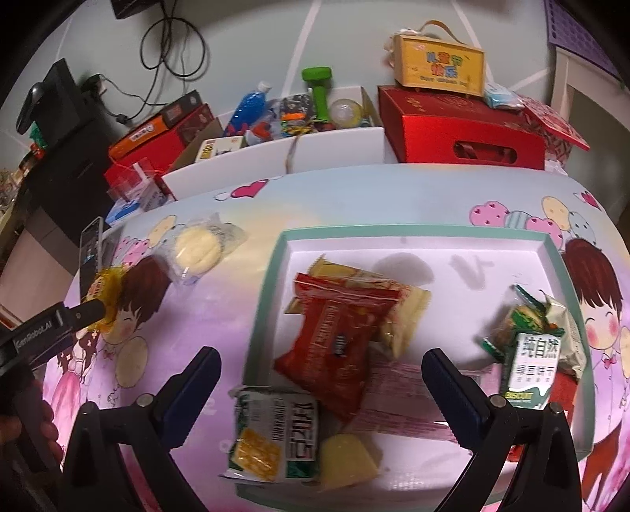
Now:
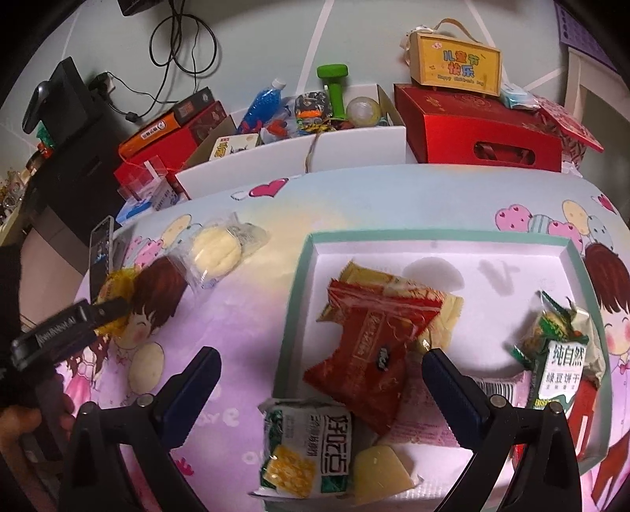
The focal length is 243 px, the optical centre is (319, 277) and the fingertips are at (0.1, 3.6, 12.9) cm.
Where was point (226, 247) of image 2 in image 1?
[206, 245]
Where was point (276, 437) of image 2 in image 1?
[242, 420]
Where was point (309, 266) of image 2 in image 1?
[281, 262]
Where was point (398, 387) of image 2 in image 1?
[360, 375]
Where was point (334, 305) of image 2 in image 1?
[300, 297]
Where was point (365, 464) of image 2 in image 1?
[332, 451]
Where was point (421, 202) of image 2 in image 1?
[395, 200]
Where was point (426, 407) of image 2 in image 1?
[388, 396]
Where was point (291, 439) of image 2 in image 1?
[257, 423]
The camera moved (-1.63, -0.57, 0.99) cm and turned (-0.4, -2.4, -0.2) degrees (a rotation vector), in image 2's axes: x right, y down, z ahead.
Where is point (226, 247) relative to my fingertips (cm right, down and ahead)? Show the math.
Same point in image 1: (206, 245)
Lens distortion: small
Without the rotation = (206, 245) rotated by (0.4, 2.4, 0.2) degrees = (218, 244)
Disparity in x = 218 - 226 = -8 px, too small to triangulate
Estimated depth ~ 23.9 cm
Right of the camera ~ -9.7 cm
Down from the camera ~ -3.2 cm
From the fingertips = (right, down, depth) - fingertips = (-9.7, -3.2, 23.9) - (0.1, 3.6, 12.9) = (-9.8, -6.8, 11.0) cm
Would the fingertips close on that exact spot? no
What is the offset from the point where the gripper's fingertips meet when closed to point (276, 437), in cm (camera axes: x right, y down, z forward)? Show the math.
Same point in image 1: (242, 420)
Lens distortion: too large to triangulate
Estimated depth ~ 11.5 cm
Right of the camera ~ -2.5 cm
Down from the camera ~ 9.1 cm
From the fingertips = (right, down, depth) - fingertips = (-2.5, 9.1, 11.5) - (0.1, 3.6, 12.9) = (-2.6, 5.5, -1.4) cm
Would the fingertips close on that exact spot? no
